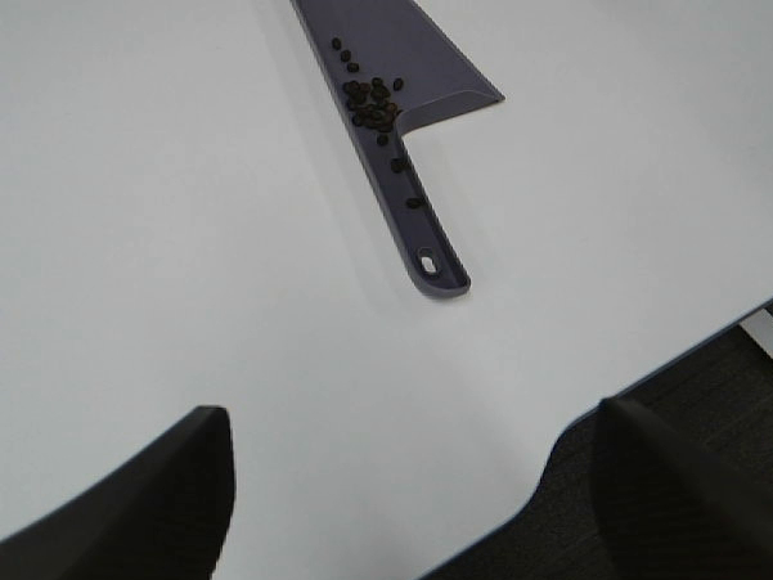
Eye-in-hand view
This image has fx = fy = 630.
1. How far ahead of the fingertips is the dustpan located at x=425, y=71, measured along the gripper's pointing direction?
about 374 mm
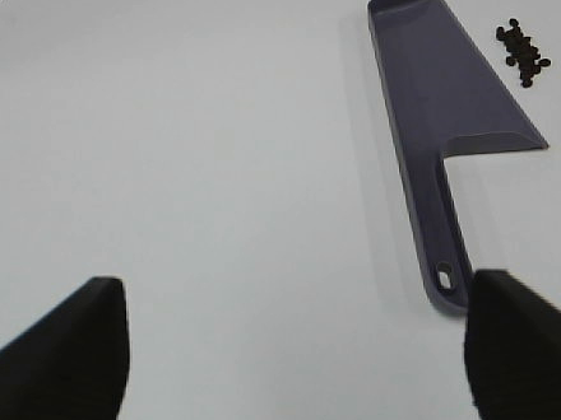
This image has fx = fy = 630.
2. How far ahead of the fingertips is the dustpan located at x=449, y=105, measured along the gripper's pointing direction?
about 381 mm
